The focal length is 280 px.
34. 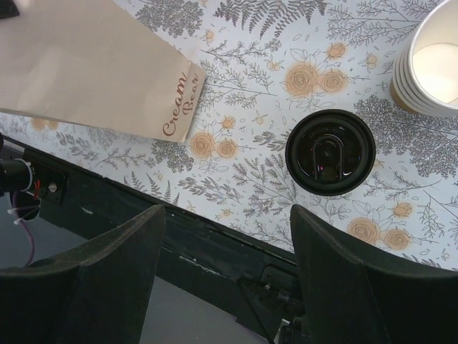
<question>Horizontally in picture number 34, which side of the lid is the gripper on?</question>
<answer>left</answer>
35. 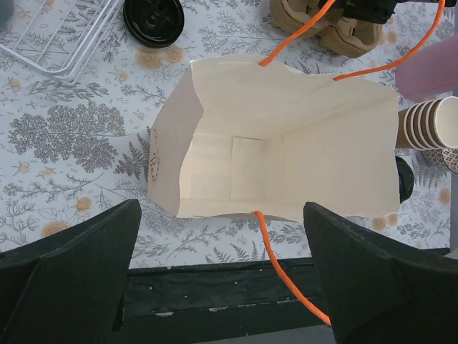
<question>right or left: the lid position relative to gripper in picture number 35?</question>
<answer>left</answer>
